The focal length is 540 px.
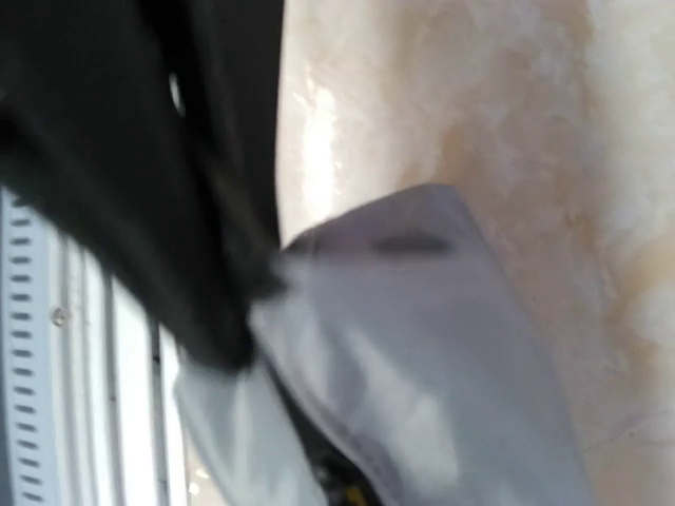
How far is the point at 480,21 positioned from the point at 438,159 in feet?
0.21

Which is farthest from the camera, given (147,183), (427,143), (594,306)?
(427,143)

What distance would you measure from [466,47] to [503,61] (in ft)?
0.06

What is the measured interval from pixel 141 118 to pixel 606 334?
0.19m

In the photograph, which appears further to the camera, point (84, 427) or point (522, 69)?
point (84, 427)

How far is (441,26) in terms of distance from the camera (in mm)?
219

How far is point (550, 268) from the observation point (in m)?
0.20

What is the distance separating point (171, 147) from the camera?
0.229 feet

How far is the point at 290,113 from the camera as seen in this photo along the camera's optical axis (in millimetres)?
240

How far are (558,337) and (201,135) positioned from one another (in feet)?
0.57

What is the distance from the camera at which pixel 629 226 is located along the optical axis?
0.637 feet

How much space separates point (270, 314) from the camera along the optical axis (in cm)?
8.9

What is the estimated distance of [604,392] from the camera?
0.640ft

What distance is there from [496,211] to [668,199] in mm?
69

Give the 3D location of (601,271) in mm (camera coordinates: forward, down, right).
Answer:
(197, 7, 105)

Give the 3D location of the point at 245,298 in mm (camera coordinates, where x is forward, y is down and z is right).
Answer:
(87, 7, -14)

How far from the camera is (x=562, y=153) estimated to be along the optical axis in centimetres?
20.3

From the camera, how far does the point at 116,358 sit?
0.872 ft

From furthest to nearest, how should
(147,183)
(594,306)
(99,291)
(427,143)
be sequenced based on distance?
(99,291) > (427,143) > (594,306) > (147,183)

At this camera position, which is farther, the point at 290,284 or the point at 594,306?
the point at 594,306

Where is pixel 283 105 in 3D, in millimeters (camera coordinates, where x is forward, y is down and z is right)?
(241, -68, -22)

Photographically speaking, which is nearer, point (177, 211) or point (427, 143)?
point (177, 211)

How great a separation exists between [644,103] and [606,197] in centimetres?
4.2
